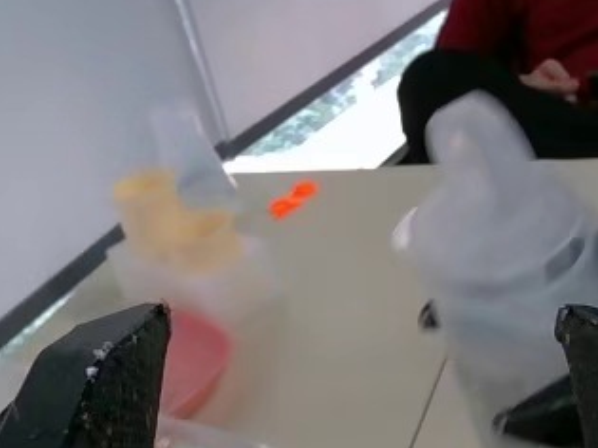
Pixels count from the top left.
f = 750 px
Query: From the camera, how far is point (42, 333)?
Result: 0.651 metres.
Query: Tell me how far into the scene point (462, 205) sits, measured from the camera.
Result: 0.169 metres.
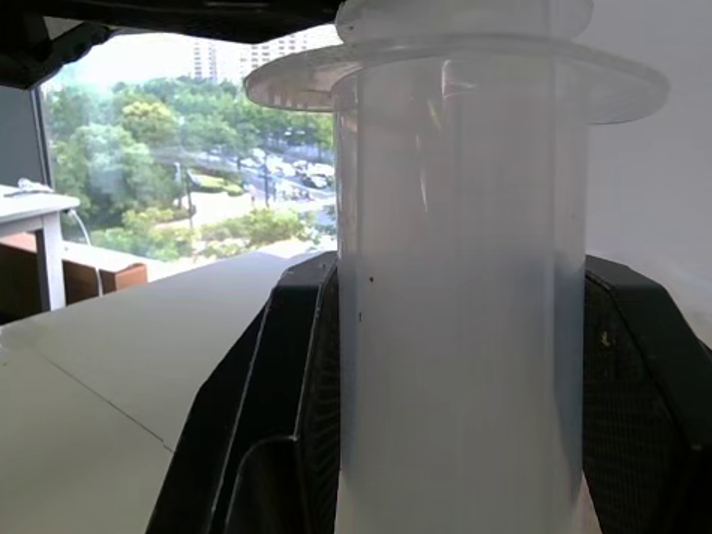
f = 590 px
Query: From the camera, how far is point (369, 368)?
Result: 0.084 metres.
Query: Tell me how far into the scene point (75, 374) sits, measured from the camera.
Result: 0.496 metres.
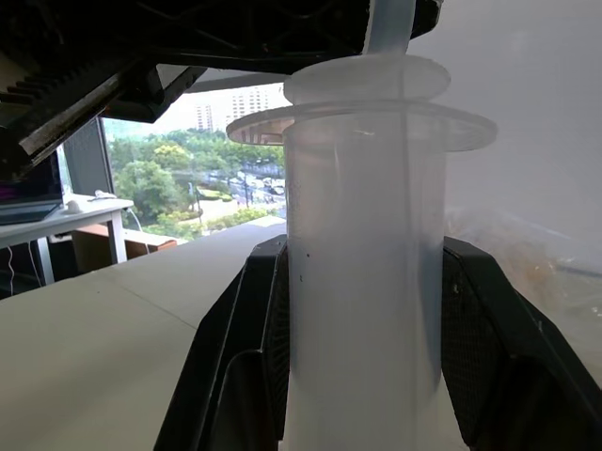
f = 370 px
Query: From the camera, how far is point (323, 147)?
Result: 0.076 metres.
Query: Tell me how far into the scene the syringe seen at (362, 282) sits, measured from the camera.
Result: 0.077 metres.
